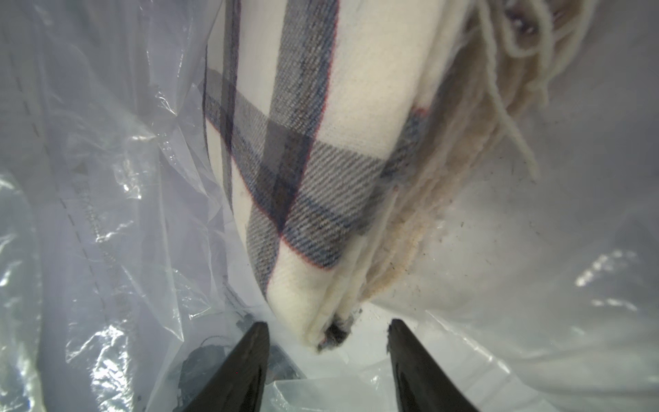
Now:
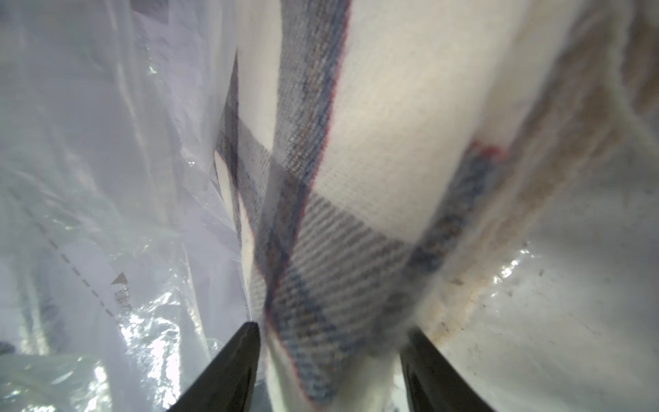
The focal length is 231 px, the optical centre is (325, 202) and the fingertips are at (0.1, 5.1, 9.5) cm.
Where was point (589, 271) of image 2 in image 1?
[491, 220]
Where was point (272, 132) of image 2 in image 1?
[269, 100]
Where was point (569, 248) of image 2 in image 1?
[479, 204]
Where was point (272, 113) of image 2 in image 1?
[270, 84]
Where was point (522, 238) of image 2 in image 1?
[449, 196]
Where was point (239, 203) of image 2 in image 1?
[231, 166]
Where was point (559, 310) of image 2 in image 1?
[472, 251]
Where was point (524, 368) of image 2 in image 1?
[448, 299]
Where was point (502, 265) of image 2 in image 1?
[435, 220]
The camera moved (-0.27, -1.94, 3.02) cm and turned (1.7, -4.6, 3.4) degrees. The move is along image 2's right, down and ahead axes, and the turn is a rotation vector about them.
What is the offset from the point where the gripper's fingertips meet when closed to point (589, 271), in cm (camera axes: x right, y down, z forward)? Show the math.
Same point in image 1: (491, 220)
Lens distortion: small
With the camera's turn undone = (491, 220) rotated by (-1.7, 4.6, -3.4) degrees = (522, 217)
Parallax in x = 522 - 589 = -67 px
Pixels from centre = 522 - 325 = 197 px
Depth = (focal length * move right - pixels from centre * move ahead) / parallax = (231 * (-0.27) - 197 * 3.02) / (-67) = (-62.37 - 594.94) / (-67) = -657.31 / (-67) = 9.8 cm
Right of the camera ≈ 11.3 cm
Down from the camera ≈ 2.7 cm
From the fingertips = (right, down, depth) - fingertips = (11.3, 2.7, 9.8) - (0.1, 5.1, 9.5) = (11.2, -2.4, 0.3) cm
Is that point where the fingertips would close? no
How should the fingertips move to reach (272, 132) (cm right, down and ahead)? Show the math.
Same point in image 1: (269, 100)
Lens distortion: small, but non-square pixels can throw off triangulation
Estimated depth ≈ 9.1 cm
Right of the camera = (x - centre x) * depth / focal length = (272 - 325) * 9.1 / 231 = -2.1 cm
Down from the camera = (y - centre y) * depth / focal length = (132 - 202) * 9.1 / 231 = -2.8 cm
From the fingertips = (right, down, depth) - fingertips = (-2.1, -2.8, 9.1) - (0.1, 5.1, 9.5) = (-2.2, -7.9, -0.4) cm
Is that point where the fingertips would close? no
